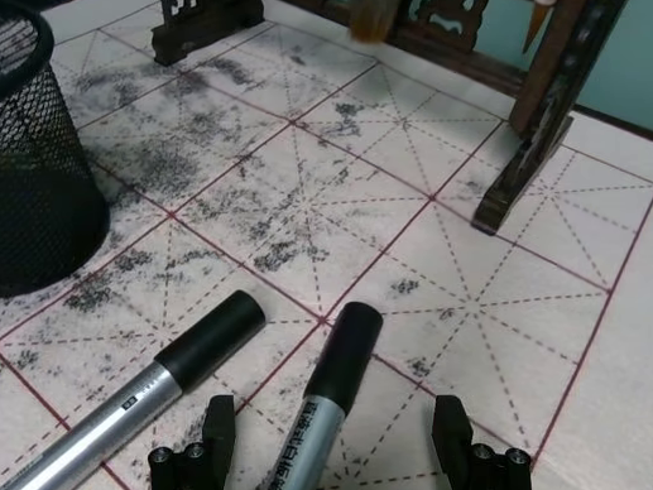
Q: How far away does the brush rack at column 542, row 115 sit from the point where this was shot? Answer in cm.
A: 22.3
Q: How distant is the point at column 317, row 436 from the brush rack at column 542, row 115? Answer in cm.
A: 16.6
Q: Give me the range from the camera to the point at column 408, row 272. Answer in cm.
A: 24.3
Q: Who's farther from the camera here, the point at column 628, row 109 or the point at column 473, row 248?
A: point at column 628, row 109
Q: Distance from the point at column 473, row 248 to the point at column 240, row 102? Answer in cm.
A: 17.6
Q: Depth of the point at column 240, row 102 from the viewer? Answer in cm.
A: 32.6
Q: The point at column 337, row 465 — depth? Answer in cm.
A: 18.1
